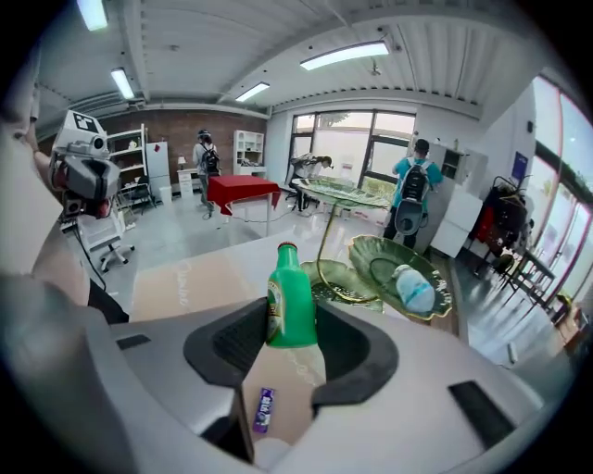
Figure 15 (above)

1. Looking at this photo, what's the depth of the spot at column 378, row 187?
9.4 ft
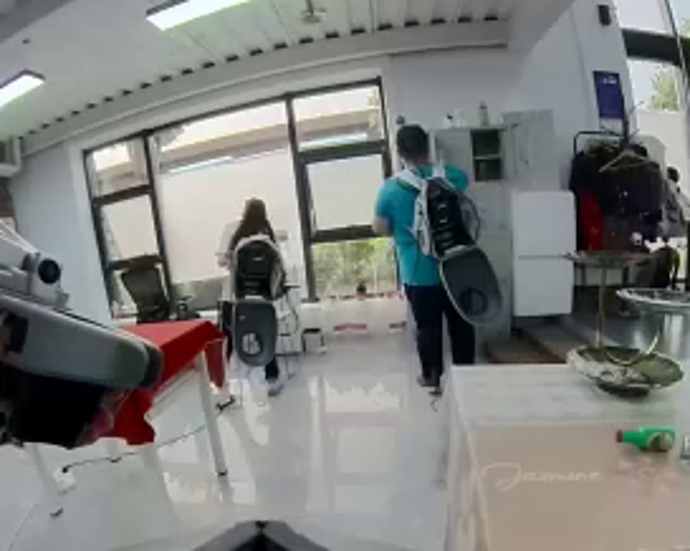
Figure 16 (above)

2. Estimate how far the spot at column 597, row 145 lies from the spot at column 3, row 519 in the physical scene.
15.9 ft
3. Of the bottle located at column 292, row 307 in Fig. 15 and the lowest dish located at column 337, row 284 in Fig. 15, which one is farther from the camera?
The lowest dish
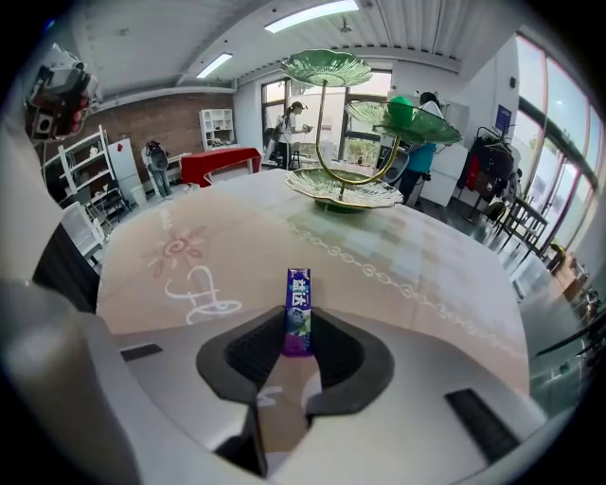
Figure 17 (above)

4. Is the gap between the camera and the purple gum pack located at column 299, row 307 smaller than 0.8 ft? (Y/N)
Y
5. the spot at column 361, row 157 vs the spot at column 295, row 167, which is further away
The spot at column 295, row 167
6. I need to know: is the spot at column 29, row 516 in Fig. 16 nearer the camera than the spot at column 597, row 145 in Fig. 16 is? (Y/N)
Y
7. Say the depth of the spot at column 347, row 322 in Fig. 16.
12.1 ft
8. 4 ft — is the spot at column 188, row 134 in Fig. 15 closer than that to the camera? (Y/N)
N
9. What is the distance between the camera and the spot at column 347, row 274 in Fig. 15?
1.3 ft
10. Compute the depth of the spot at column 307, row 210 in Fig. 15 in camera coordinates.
10.9 ft
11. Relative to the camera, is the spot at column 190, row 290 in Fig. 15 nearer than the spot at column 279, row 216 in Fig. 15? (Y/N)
Y
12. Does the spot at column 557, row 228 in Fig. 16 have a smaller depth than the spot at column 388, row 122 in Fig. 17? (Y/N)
N
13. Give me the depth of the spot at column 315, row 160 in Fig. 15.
8.0 ft
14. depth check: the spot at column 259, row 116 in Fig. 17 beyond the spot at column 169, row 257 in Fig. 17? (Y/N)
Y
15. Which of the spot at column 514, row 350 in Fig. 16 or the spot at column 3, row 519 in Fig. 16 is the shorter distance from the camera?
The spot at column 3, row 519 in Fig. 16
